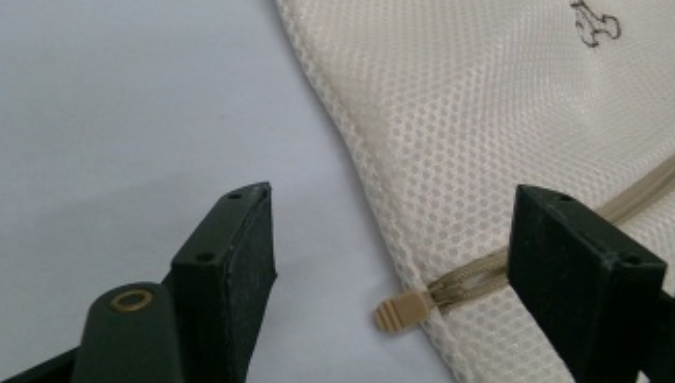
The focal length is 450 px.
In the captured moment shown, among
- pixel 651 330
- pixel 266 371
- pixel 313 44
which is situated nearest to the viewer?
pixel 651 330

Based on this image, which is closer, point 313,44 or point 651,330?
point 651,330

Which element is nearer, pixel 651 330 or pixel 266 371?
pixel 651 330

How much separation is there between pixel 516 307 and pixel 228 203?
11.9cm

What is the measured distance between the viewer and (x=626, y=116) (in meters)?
0.237

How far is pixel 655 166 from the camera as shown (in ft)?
0.737

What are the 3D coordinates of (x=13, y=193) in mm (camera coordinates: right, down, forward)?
(-96, 1, 135)

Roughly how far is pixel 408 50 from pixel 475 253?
0.317ft

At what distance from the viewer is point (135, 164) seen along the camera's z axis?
14.7 cm

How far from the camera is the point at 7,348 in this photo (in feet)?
0.383

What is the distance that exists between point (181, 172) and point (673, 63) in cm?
29.5

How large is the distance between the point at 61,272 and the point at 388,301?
100 mm

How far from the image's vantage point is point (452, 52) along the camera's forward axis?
0.214 meters

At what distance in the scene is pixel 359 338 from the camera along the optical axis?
146 millimetres

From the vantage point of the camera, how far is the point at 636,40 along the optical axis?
0.893 ft

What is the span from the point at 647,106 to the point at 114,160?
266 mm

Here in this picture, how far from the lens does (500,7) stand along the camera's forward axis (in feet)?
0.785

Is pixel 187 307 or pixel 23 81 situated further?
pixel 23 81

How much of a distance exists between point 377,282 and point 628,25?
0.245 m

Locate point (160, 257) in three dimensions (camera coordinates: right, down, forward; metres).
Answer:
(-0.054, 0.020, 0.138)

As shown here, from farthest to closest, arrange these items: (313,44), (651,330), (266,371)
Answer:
1. (313,44)
2. (266,371)
3. (651,330)

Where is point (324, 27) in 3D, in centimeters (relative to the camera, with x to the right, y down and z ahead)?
(-0.6, -7.0, 19.6)

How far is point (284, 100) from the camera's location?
0.575 feet
